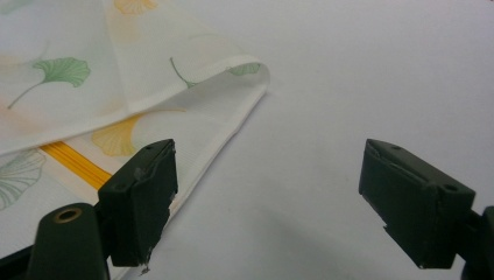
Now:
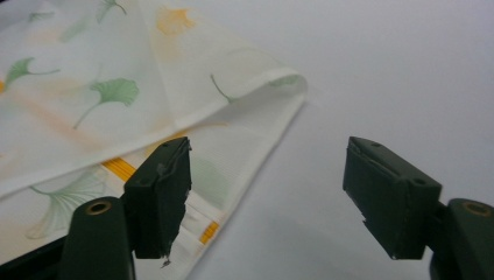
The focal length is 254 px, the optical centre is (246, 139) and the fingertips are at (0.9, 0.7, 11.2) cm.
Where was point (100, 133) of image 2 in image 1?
[41, 114]
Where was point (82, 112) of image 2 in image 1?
[20, 91]
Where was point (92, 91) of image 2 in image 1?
[35, 69]
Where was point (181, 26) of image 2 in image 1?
[141, 6]
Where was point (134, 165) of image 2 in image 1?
[79, 149]
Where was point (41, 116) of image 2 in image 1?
out of view
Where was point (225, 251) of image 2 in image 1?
[176, 241]
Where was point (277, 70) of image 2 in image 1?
[240, 57]
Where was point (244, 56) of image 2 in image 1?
[206, 42]
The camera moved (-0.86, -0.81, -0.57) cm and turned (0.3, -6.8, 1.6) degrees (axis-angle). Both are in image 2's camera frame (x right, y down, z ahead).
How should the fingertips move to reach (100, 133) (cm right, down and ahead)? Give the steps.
In image 1: (41, 114)
Lens distortion: small, but the parallax is too slight for a reliable depth
Estimated depth: about 20.1 cm
Right of the camera = (x - centre x) * depth / focal length = (100 - 246) * 20.1 / 254 = -11.6 cm
Down from the camera = (y - centre y) * depth / focal length = (133 - 139) * 20.1 / 254 = -0.5 cm
Offset = (right, down, depth) - fingertips = (-11.6, -0.5, 20.1) - (0.9, 0.7, 11.2) = (-12.5, -1.2, 8.9) cm
Between the fingers? no
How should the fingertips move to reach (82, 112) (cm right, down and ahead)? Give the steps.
In image 1: (20, 91)
Lens distortion: small
Without the rotation = (20, 91) rotated by (-0.3, 6.8, -1.6) degrees = (68, 102)
Disparity in x = 68 - 82 = -14 px
Pixels from centre = 68 - 246 = -178 px
Depth = (focal length * move right - pixels from centre * move ahead) / disparity = (254 * (-0.86) - (-178) * (-0.57)) / (-14) = (-218.44 - 101.46) / (-14) = -319.9 / (-14) = 22.8 cm
Right of the camera: about -14.9 cm
Down from the camera: about -2.5 cm
Offset = (right, down, depth) - fingertips = (-14.9, -2.5, 22.8) - (0.9, 0.7, 11.2) = (-15.8, -3.2, 11.6) cm
Between the fingers? no
